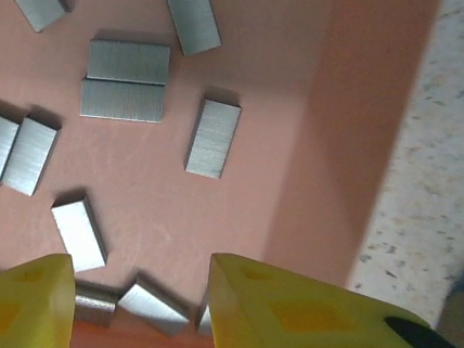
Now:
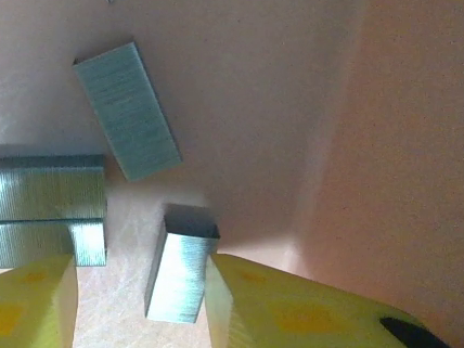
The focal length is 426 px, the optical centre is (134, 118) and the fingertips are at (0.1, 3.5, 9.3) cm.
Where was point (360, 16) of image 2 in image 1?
out of view
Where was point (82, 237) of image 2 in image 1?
[149, 98]
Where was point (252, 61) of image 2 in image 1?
out of view
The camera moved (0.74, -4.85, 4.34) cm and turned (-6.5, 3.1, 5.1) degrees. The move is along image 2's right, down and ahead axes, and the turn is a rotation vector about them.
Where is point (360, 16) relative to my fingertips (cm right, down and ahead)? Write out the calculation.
In image 1: out of view, so can't triangulate
Depth ≈ 8.1 cm
Right of the camera = (x − centre x) × depth ÷ focal length = (360 − 134) × 8.1 ÷ 426 = 4.3 cm
Down from the camera = (y − centre y) × depth ÷ focal length = (16 − 118) × 8.1 ÷ 426 = -1.9 cm
Offset = (right, down, depth) − fingertips = (4.3, -1.9, 8.1) − (0.1, 3.5, 9.3) = (4.2, -5.4, -1.2) cm
Would closing now pinch that exact spot? no
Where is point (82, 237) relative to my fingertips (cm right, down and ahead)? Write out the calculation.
In image 1: (149, 98)
Lens distortion: small
With the camera's turn undone = (149, 98) rotated by (6.5, -3.1, -5.1) degrees = (122, 49)
Disparity in y = 49 − 237 = -188 px
Pixels from centre = 49 − 118 = -69 px
Depth = (focal length × move down − pixels from centre × move ahead) ÷ disparity = (426 × (-4.85) − (-69) × 4.34) ÷ (-188) = (-2066.1 − (-299.46)) ÷ (-188) = -1766.64 ÷ (-188) = 9.4 cm
Right of the camera = (x − centre x) × depth ÷ focal length = (82 − 134) × 9.4 ÷ 426 = -1.1 cm
Down from the camera = (y − centre y) × depth ÷ focal length = (237 − 118) × 9.4 ÷ 426 = 2.6 cm
Offset = (right, down, depth) − fingertips = (-1.1, 2.6, 9.4) − (0.1, 3.5, 9.3) = (-1.2, -0.9, 0.1) cm
Would closing now pinch that exact spot? yes
